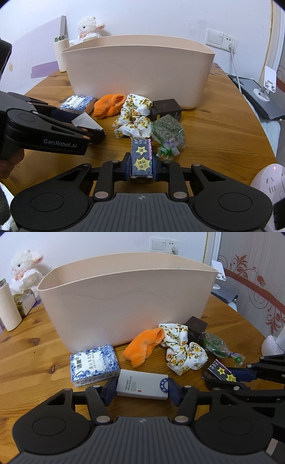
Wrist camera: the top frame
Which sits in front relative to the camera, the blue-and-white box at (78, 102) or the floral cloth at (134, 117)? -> The floral cloth, it seems.
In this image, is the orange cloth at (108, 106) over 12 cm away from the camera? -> Yes
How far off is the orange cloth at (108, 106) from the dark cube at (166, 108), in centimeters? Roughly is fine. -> Roughly 10 cm in a straight line.
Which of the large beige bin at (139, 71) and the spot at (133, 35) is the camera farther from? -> The farther one is the spot at (133, 35).
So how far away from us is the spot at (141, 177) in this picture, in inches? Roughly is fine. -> The depth is 4 in.
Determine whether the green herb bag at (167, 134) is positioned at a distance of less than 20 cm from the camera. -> Yes
